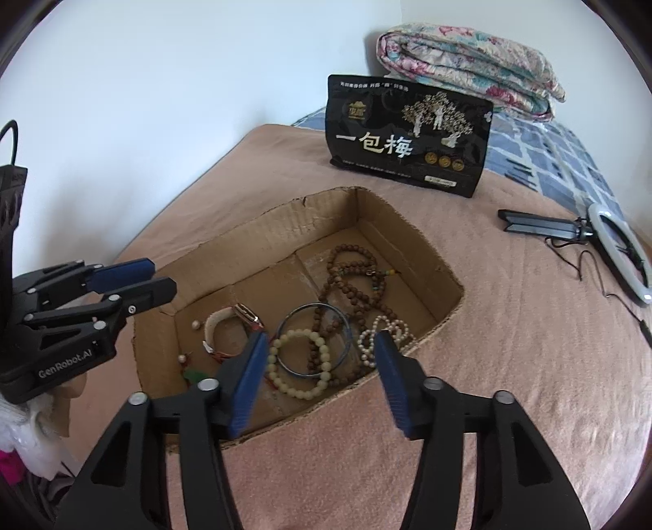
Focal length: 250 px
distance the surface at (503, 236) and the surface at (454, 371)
Looks like 8.0 inches.
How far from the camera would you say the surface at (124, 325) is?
It's roughly 4.3 inches from the lens.
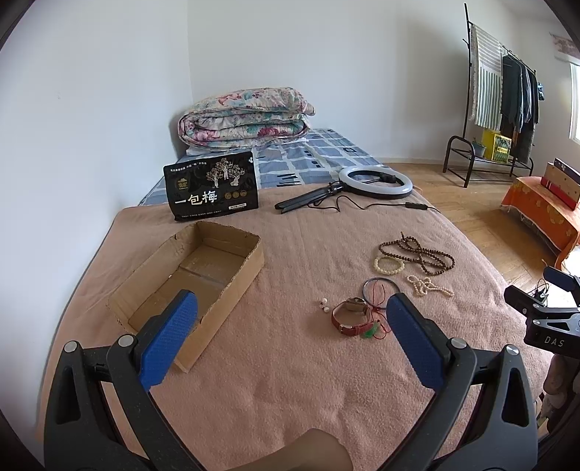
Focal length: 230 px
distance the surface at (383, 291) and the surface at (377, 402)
Looks like 7.6 inches.
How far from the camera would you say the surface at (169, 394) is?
It's roughly 8.7 inches from the lens.
